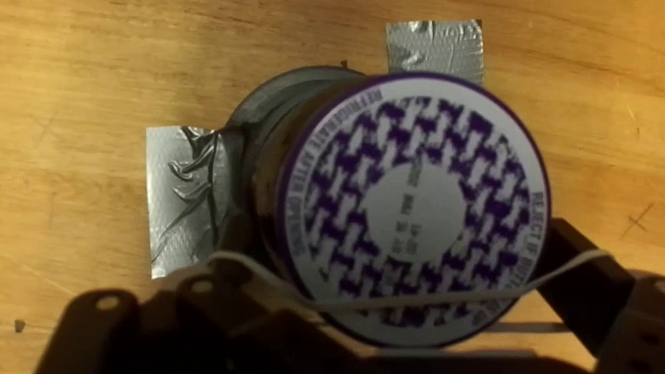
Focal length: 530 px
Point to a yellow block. Not in frame
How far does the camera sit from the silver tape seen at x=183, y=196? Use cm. Around 23.6 cm
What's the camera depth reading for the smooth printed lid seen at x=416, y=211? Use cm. Around 11.6 cm
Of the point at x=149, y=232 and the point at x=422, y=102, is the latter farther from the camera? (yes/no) No
